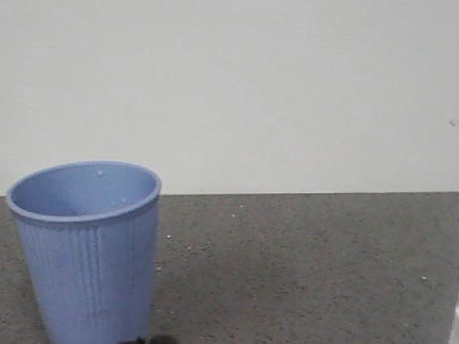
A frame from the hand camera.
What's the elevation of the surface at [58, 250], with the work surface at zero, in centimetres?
9.1
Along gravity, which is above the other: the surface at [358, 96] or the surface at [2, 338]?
surface at [358, 96]
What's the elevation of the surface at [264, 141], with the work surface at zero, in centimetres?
5.2
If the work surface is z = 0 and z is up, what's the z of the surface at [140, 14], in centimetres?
16.8
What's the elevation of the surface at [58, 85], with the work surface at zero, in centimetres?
11.0
